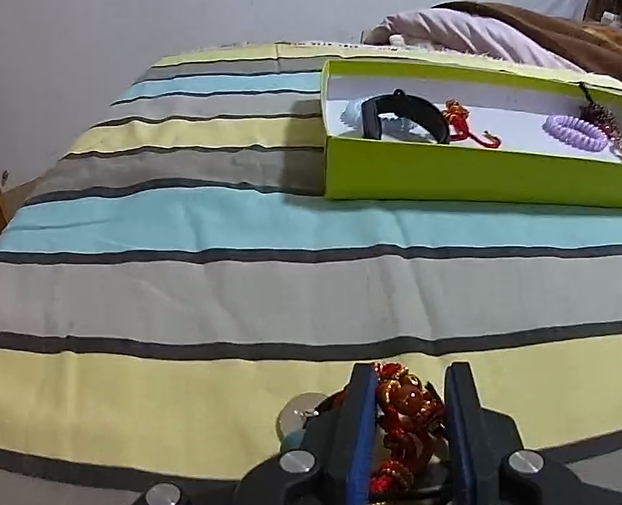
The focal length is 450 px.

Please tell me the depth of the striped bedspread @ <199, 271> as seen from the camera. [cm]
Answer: It's about 18.8 cm away.
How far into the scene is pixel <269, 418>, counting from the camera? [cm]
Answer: It's about 13.5 cm away.
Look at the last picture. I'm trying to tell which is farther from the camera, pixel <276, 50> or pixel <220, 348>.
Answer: Pixel <276, 50> lies farther out.
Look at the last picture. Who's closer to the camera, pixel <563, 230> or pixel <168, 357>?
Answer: Pixel <168, 357> is nearer the lens.
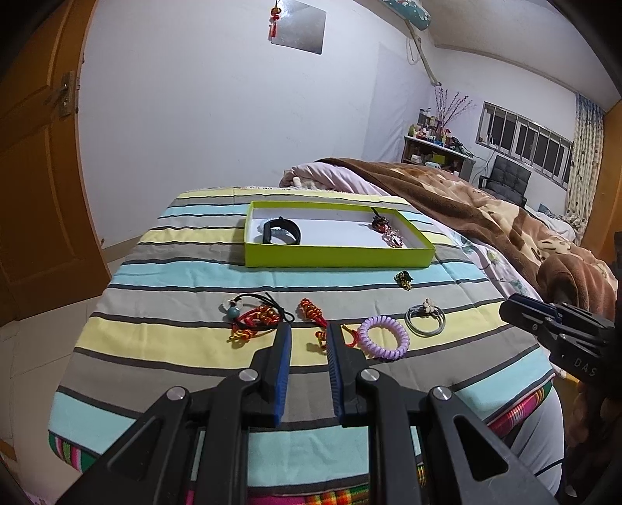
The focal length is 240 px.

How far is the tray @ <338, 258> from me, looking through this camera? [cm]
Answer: Somewhere near 30.5 cm.
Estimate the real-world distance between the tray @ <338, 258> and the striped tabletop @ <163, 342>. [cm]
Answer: Around 22.7 cm.
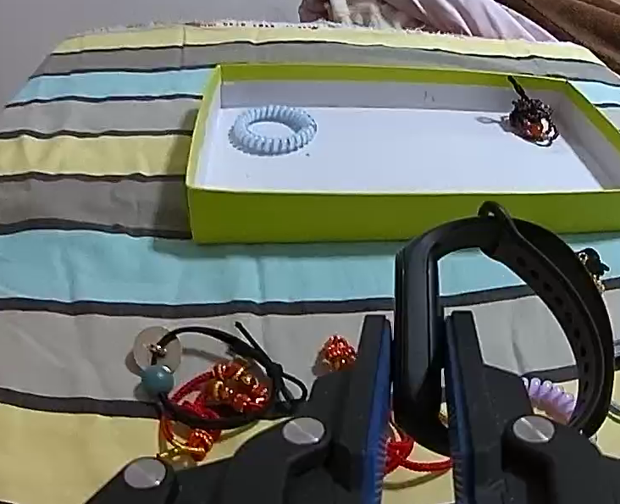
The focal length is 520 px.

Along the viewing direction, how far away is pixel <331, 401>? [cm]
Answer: Roughly 9.4 cm from the viewpoint.
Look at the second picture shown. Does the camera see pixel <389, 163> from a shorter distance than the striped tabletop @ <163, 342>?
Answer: nope
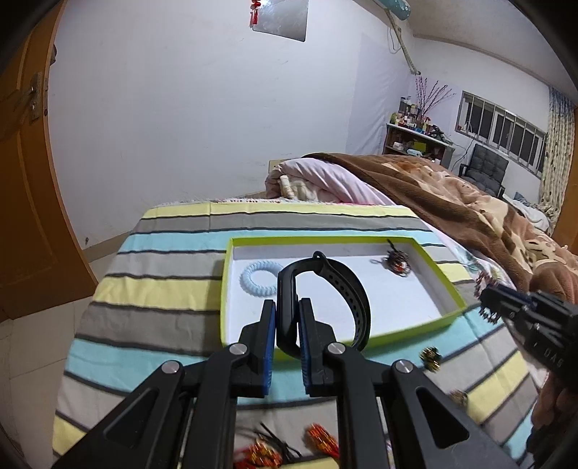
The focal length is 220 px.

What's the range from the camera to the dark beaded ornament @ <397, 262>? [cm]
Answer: It's about 29.1 cm away.
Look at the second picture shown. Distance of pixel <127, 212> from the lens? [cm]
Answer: I'd say 101.1 cm.
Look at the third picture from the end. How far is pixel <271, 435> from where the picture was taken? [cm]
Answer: That's 13.7 cm.
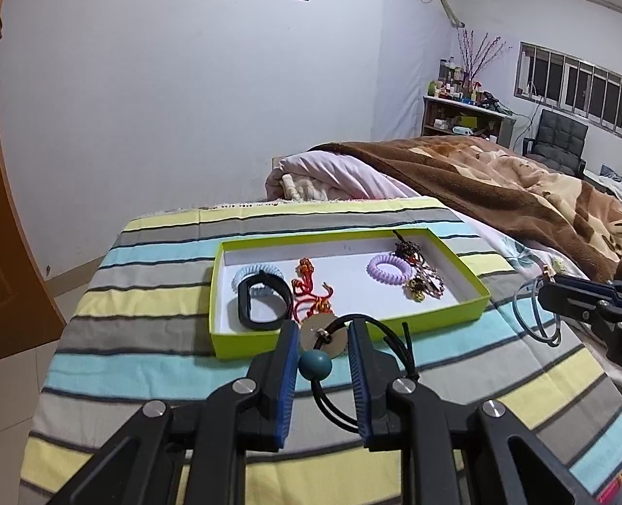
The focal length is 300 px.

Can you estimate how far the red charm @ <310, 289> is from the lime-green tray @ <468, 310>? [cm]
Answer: Around 17.0 cm.
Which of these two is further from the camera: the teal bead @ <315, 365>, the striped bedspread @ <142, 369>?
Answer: the striped bedspread
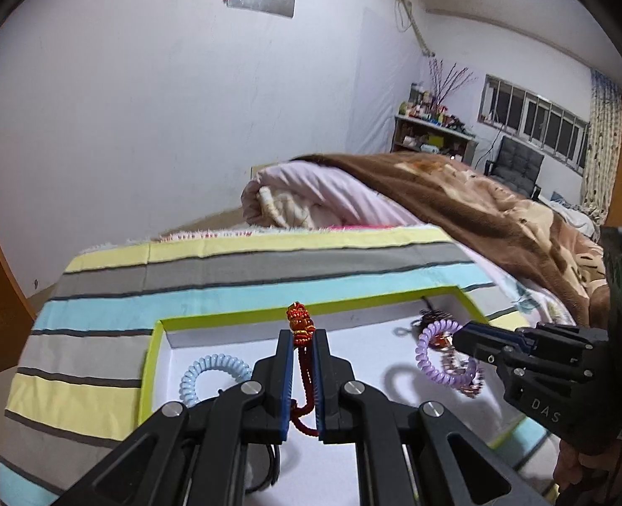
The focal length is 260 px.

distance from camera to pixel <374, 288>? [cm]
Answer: Its depth is about 26.8 cm.
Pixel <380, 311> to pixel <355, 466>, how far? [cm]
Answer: I get 13.3 cm.
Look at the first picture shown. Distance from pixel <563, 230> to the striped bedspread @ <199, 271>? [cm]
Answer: 18.5 cm
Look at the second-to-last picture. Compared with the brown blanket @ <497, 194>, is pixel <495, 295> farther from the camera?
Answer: nope
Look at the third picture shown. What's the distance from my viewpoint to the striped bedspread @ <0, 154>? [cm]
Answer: Close to 31.5 cm.
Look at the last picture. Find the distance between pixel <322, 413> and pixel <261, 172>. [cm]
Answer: My estimate is 62.4 cm.
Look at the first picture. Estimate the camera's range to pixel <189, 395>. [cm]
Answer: Around 14.2 cm.
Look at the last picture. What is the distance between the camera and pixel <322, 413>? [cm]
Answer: It's about 6.9 cm away.
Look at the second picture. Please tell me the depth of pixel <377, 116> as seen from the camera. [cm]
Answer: Close to 174.5 cm.
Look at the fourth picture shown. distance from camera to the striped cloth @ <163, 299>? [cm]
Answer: Close to 21.9 cm.
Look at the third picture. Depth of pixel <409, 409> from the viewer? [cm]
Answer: I'd estimate 10.8 cm.
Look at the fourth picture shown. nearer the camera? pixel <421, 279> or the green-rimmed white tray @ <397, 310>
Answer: It's the green-rimmed white tray @ <397, 310>.
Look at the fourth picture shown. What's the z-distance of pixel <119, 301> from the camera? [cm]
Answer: Pixel <119, 301> sits about 20.3 cm away.
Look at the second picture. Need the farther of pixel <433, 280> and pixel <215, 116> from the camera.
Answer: Pixel <215, 116> is the more distant one.
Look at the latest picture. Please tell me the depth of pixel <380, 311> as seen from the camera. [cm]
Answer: That's 21.8 cm.
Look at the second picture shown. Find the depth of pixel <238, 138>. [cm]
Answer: It's roughly 120.7 cm from the lens.
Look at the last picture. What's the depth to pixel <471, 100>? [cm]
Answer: 176.9 cm.
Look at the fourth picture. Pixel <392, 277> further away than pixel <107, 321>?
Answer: yep
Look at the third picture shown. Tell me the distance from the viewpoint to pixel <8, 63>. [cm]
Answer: 109.0 cm.
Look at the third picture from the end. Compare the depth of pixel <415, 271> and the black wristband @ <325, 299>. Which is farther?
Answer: That's pixel <415, 271>.
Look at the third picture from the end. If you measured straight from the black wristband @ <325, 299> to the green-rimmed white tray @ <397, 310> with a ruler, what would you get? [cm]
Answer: I'd say 9.2 cm.
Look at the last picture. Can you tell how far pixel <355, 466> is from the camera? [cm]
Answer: Roughly 11.7 cm from the viewpoint.
